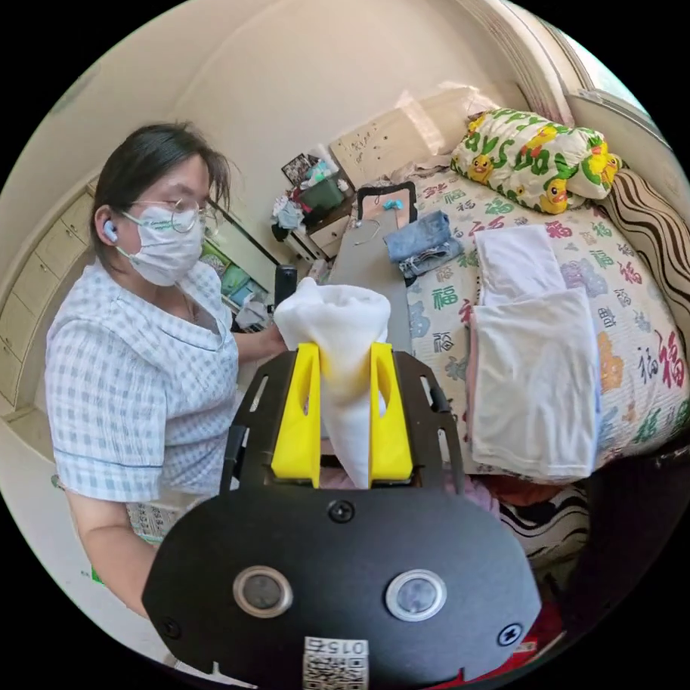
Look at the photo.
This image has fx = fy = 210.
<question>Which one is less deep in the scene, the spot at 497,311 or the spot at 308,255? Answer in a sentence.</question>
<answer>For the spot at 497,311 versus the spot at 308,255, closer to the camera is the spot at 497,311.</answer>
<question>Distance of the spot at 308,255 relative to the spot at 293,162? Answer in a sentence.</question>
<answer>The distance of the spot at 293,162 from the spot at 308,255 is about 109 centimetres.</answer>
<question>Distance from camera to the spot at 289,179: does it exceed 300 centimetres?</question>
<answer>No.</answer>
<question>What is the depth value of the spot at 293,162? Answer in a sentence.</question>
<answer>The spot at 293,162 has a depth from the camera of 178 centimetres.</answer>
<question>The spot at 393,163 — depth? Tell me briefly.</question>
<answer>The scene depth at the spot at 393,163 is 151 centimetres.</answer>
